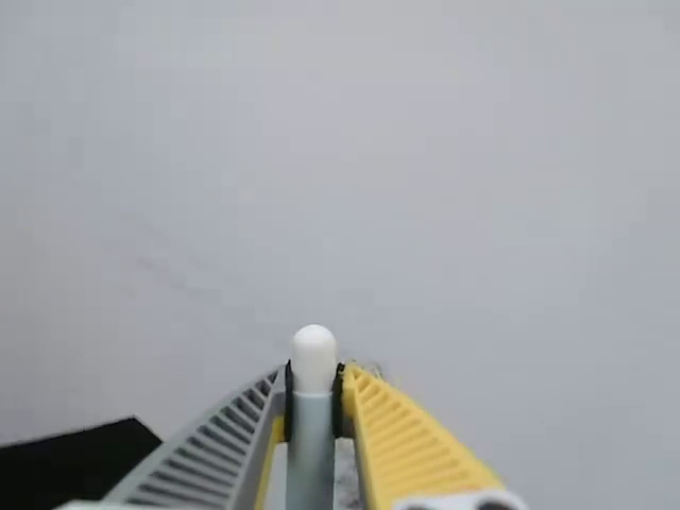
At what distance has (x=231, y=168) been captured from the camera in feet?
2.557

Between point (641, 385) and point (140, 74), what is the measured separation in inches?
34.70

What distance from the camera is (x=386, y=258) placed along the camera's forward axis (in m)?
0.676

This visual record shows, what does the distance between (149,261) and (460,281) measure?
0.513m

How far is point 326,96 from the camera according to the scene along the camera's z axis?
0.718 metres

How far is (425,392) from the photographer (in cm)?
64.5

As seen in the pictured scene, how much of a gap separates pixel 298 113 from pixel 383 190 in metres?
0.184

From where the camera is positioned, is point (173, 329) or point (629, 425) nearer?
point (629, 425)

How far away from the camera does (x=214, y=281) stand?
777 mm

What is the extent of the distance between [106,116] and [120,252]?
0.818 feet

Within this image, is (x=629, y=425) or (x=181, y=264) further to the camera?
(x=181, y=264)

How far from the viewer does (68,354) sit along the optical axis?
858mm

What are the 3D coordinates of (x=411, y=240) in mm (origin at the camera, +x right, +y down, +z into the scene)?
(115, -14, 662)

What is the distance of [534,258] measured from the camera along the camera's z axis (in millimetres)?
601

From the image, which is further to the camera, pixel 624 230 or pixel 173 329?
pixel 173 329

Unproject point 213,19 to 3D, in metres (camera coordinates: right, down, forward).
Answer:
(-0.190, -0.381, 0.801)

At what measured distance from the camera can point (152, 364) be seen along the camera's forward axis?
2.618ft

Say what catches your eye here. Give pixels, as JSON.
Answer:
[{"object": "cap", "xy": [313, 354]}]
